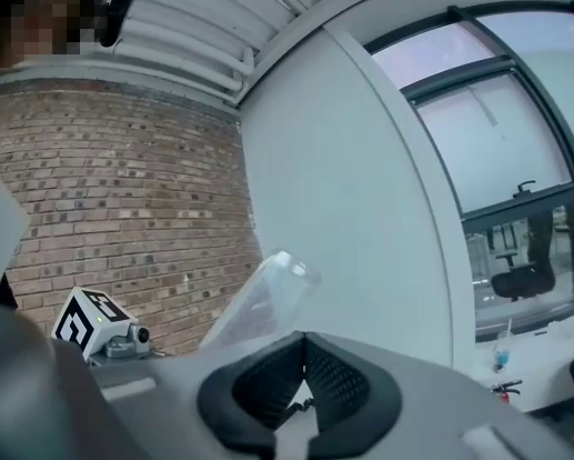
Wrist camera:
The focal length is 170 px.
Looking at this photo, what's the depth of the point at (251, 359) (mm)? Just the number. 65
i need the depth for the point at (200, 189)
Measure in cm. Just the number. 103.3
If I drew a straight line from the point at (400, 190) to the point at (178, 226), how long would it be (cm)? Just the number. 111.2
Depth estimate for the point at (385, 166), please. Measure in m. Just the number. 0.638
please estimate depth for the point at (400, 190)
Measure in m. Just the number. 0.597
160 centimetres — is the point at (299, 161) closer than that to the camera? Yes
